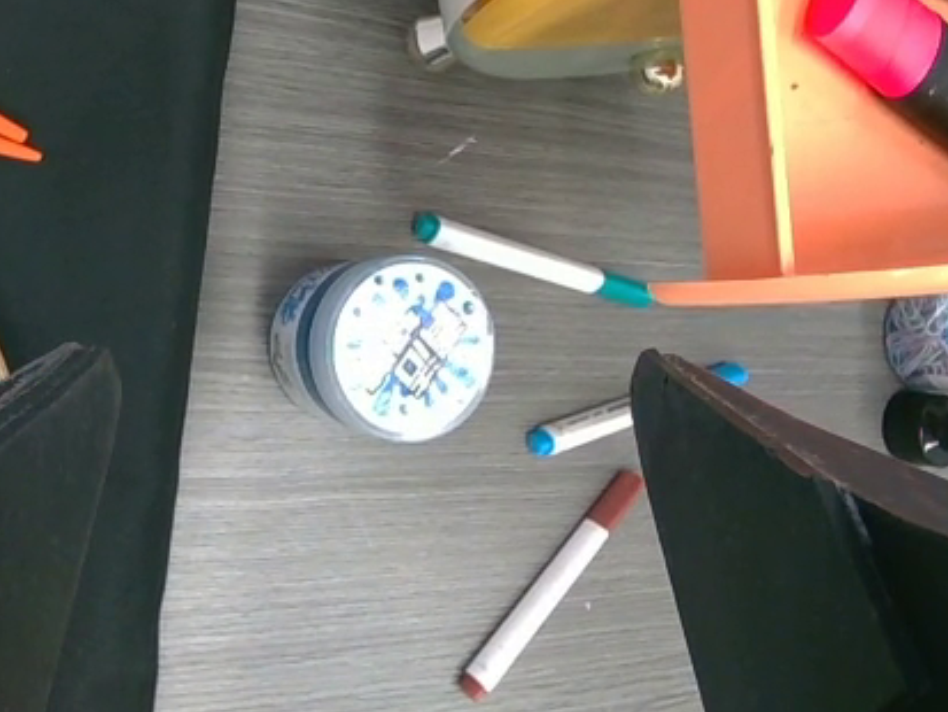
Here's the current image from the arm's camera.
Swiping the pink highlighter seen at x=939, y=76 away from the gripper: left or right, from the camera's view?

right

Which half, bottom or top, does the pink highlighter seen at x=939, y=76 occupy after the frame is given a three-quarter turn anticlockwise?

bottom

